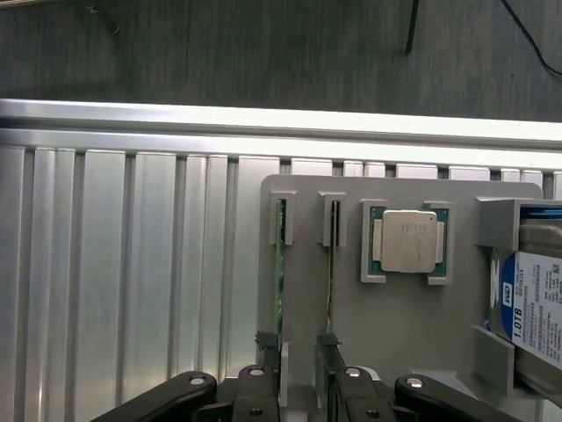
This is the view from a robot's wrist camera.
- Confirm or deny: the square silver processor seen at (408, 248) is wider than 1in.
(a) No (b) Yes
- (b) Yes
